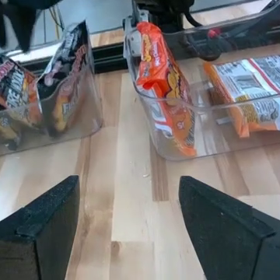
For alignment with the dark brown packets at (4, 81), the direction of travel is left.
In the gripper's frame, the dark brown packets at (4, 81) sits relative to its pointing line, up or down, at 0.012 meters up.
Seen from the camera, the dark brown packets at (4, 81) lies at a depth of 0.374 meters.
